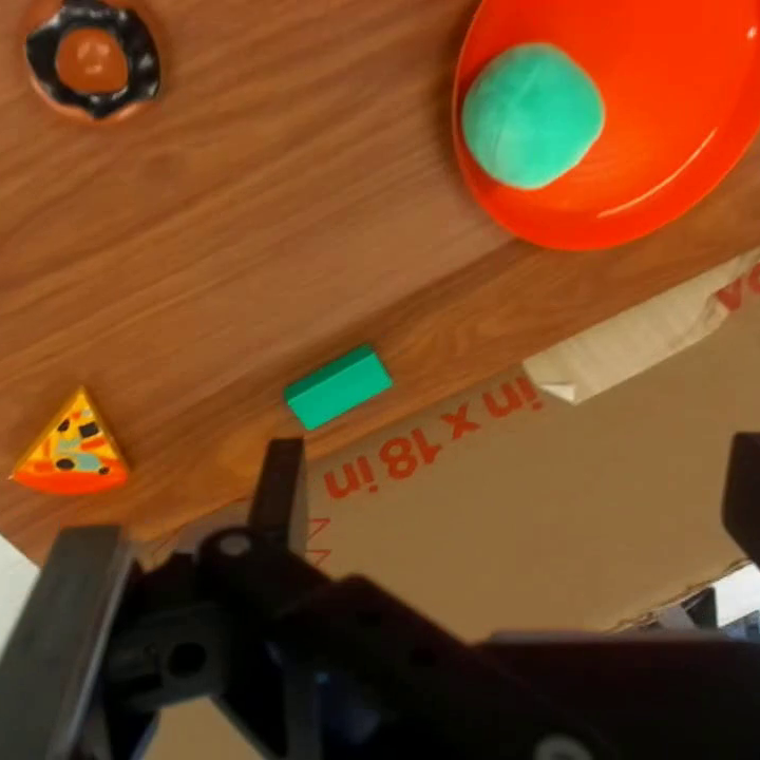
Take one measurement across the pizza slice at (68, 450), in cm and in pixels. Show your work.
Real size ≈ 5.1 cm
Endpoints: (44, 431), (112, 487)
Apparent size = √((112 - 44)² + (487 - 431)²) = 88 px
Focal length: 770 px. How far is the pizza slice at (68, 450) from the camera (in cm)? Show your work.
Depth = focal length × real size / apparent size = 770 × 5.1 / 88 = 44.6 cm
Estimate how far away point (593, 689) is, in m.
0.090
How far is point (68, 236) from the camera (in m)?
0.381
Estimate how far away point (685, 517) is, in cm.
41.6
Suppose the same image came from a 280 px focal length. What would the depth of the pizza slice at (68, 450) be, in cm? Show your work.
Depth = focal length × real size / apparent size = 280 × 5.1 / 88 = 16.2 cm
